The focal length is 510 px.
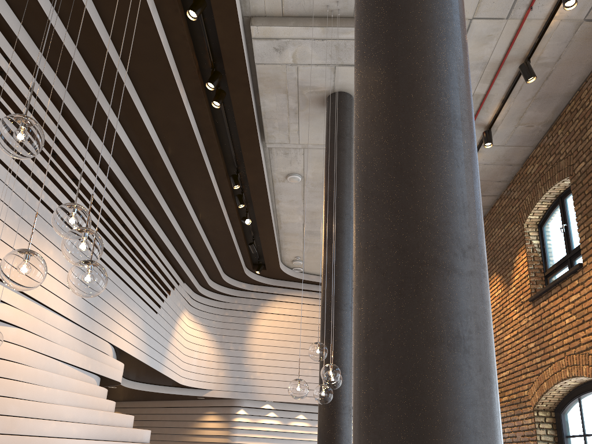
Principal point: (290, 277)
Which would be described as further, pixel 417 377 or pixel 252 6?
pixel 252 6

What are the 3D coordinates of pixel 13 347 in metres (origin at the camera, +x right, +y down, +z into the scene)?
(-2.89, 0.74, 5.32)

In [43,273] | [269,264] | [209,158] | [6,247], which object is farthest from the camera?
[269,264]

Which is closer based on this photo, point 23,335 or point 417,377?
point 417,377

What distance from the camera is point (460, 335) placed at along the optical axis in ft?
4.06

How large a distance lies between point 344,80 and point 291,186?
10.3 ft

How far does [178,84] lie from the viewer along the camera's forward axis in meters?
6.56

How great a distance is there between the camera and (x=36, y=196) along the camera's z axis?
18.7ft

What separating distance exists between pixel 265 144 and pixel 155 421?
32.0 feet

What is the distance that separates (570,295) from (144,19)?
6.29m

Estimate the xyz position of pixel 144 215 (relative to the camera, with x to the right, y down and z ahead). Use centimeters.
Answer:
(-255, -107, 895)

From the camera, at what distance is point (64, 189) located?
626 centimetres

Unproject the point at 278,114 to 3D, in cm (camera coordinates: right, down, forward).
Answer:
(-17, -235, 735)

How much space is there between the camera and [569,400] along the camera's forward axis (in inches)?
290

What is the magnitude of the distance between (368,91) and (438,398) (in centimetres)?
94

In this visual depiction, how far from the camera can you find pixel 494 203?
32.2 feet

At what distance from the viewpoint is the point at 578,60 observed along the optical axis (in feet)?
20.7

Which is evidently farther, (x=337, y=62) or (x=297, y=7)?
(x=337, y=62)

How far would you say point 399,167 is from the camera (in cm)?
141

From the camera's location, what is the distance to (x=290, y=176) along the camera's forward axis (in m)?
9.14

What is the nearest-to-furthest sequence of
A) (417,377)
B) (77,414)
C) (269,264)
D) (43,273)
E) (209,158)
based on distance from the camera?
(417,377) → (43,273) → (77,414) → (209,158) → (269,264)

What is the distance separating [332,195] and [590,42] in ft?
11.5

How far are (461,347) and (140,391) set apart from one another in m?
12.4
